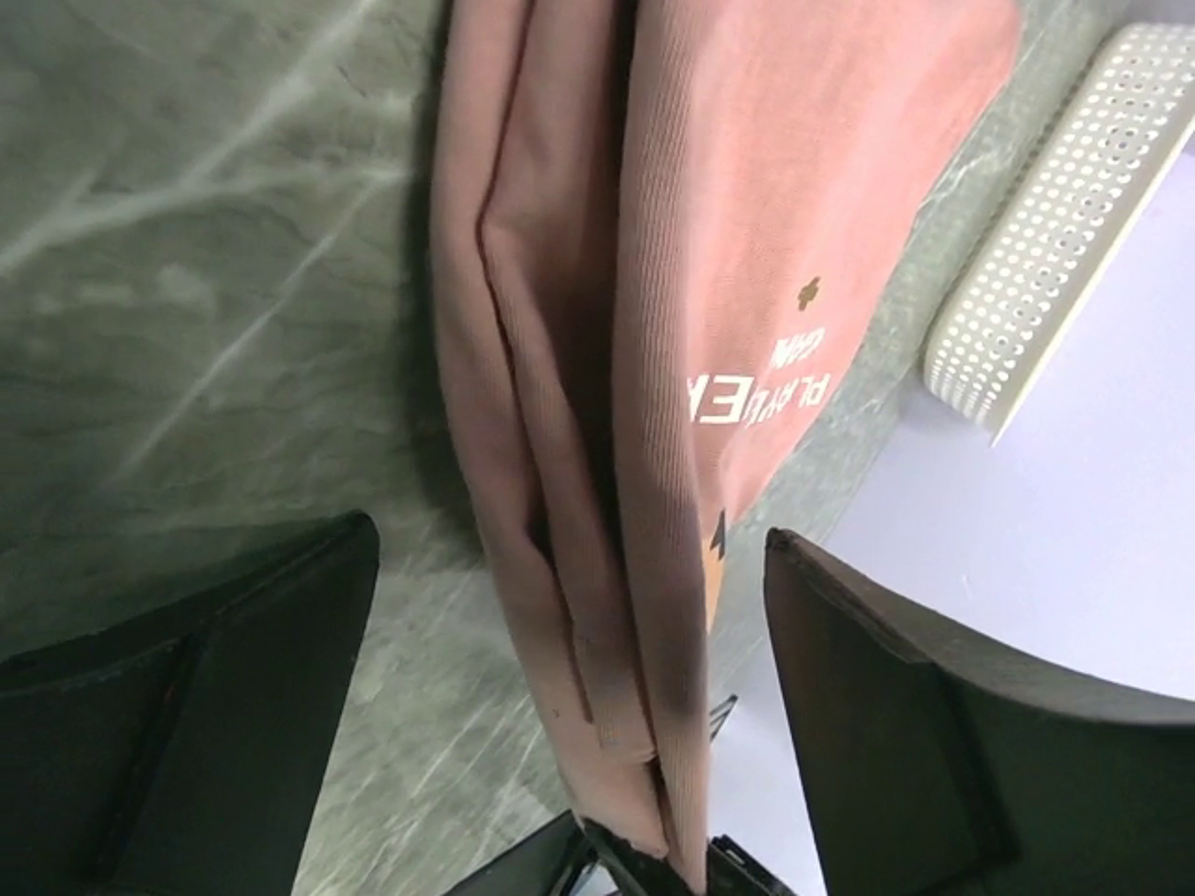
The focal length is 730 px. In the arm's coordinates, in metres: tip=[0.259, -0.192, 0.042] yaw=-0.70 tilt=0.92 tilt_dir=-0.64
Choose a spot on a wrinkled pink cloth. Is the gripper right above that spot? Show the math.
Wrinkled pink cloth: pixel (682, 185)
Where the gripper would land: (449, 463)
Error right in the picture ≈ 0.020 m
Error up in the picture ≈ 0.071 m
Picture right, in the arm's axes = (cos(yaw), sin(yaw)) = (cos(-0.70), sin(-0.70)) = (0.765, -0.644)
Picture up, in the arm's axes = (-sin(yaw), cos(yaw)) = (0.644, 0.765)
Move = error right × picture right + error up × picture up = 0.020 × (0.765, -0.644) + 0.071 × (0.644, 0.765) = (0.061, 0.041) m
Target = tip + move = (0.259, -0.192) + (0.061, 0.041) = (0.320, -0.151) m
Length of the move = √(0.061² + 0.041²) = 0.073 m
Lined up (within 0.02 m)? 0.073 ≥ 0.02, so no
